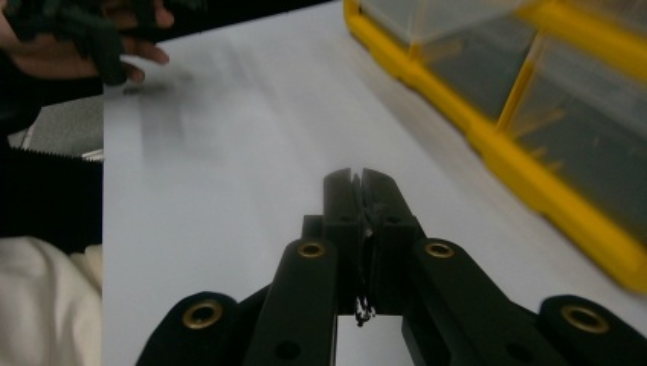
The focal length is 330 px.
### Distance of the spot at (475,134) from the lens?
Roughly 0.266 meters from the viewpoint.

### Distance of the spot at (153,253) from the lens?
Roughly 0.238 meters from the viewpoint.

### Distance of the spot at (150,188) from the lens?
Roughly 0.279 meters from the viewpoint.

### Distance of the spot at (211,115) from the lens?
Roughly 0.335 meters from the viewpoint.

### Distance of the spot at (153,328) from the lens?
Roughly 0.204 meters from the viewpoint.

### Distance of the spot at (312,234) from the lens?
Roughly 0.088 meters from the viewpoint.

